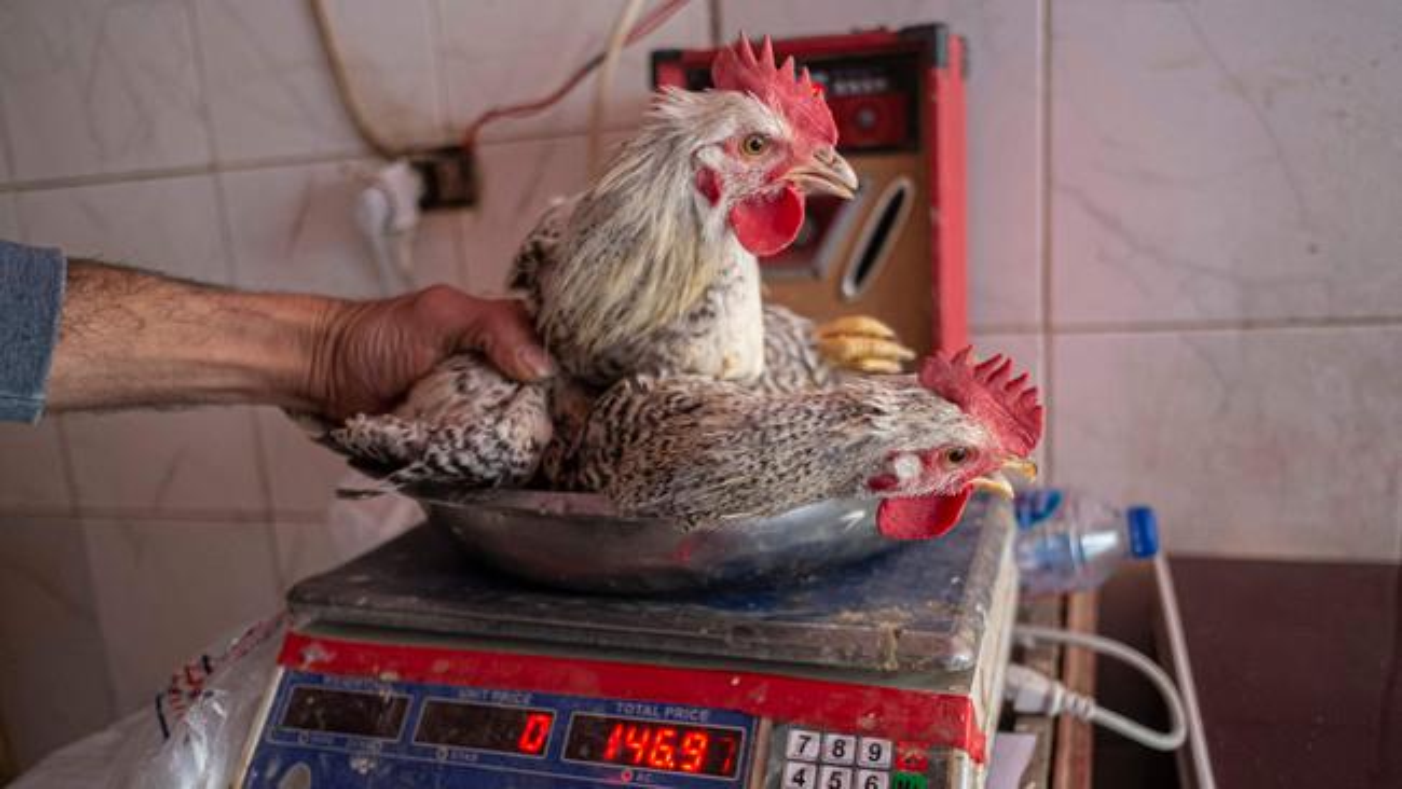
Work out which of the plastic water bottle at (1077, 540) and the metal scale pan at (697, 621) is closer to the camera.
The metal scale pan.
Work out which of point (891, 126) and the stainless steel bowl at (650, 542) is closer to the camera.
The stainless steel bowl at (650, 542).
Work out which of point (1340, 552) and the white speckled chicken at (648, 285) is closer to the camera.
The white speckled chicken at (648, 285).
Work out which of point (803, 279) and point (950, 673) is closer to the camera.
Point (950, 673).
